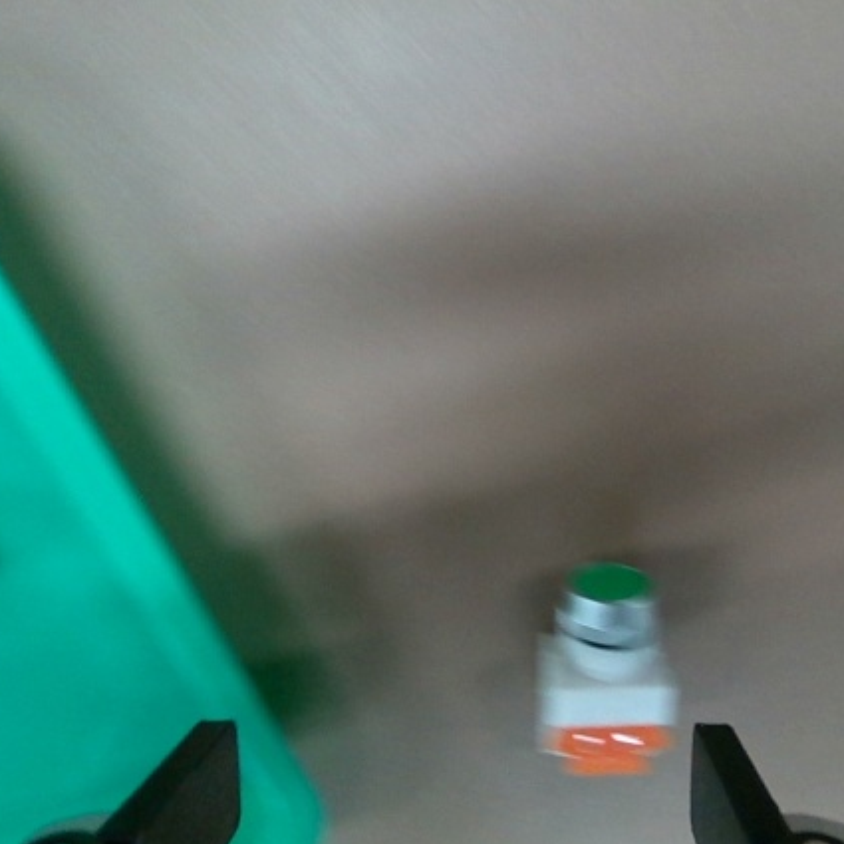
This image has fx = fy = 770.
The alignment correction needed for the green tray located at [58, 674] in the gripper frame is 0.14 m to the left and 0.02 m down.
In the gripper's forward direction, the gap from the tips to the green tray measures 0.09 m.
